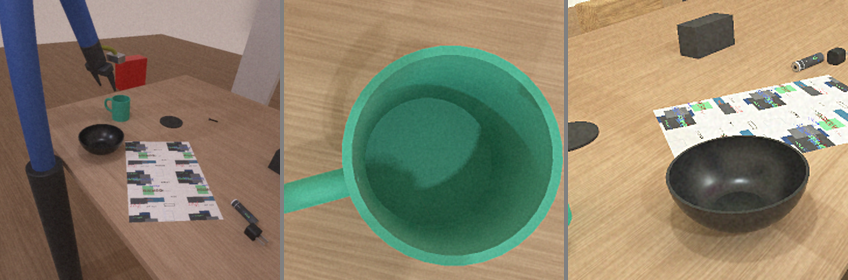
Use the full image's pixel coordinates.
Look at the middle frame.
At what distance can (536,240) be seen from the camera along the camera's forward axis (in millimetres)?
206

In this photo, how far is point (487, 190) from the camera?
19.6 centimetres

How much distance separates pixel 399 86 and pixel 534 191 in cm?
6.0

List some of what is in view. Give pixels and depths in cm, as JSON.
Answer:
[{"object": "mug", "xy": [443, 158], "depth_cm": 20.1}]

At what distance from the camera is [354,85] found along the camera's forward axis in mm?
204

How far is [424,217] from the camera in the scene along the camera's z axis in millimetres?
198

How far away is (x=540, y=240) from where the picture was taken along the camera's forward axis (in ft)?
0.675

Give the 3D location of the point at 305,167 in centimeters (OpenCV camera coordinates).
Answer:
(-5.8, 1.4, 19.9)

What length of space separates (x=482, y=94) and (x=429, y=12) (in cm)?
6.8

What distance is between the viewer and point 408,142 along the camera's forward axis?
0.656 ft

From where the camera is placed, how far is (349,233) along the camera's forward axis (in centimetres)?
19.8

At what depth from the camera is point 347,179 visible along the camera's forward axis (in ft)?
0.404

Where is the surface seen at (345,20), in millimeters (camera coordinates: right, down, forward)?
(-40, -61, 206)
